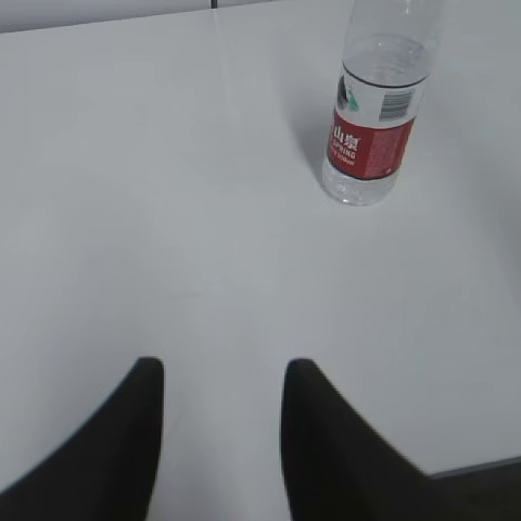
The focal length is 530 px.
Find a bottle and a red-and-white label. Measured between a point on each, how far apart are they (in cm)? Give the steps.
Bottle: pixel (392, 42), depth ≈ 31.7 cm
Red-and-white label: pixel (375, 116), depth ≈ 34.6 cm
Offset in the image plane ≈ 3.6 cm
Depth offset = 34.6 - 31.7 = 2.9 cm
Distance = sqrt(offset in the image plane^2 + depth offset^2) = sqrt(3.6^2 + 2.9^2) = 4.6 cm
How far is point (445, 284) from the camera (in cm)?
34.2
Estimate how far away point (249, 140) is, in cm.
44.4
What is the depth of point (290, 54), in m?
0.531
